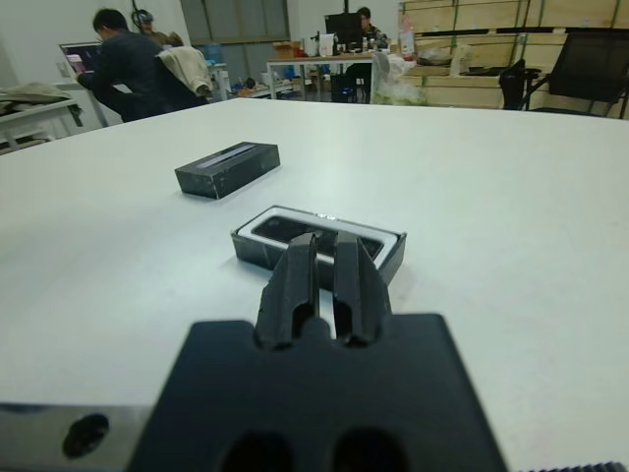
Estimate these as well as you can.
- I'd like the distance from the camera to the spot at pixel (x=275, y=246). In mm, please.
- 180 mm.
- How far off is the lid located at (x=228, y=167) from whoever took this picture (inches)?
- 11.8 in.
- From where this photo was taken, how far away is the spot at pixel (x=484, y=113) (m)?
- 0.534 m.
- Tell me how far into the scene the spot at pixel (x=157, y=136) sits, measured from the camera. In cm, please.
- 54.0 cm.
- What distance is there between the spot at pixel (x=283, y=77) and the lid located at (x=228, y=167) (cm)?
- 482.1 cm.
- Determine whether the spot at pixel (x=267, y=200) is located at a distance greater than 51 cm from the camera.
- No.
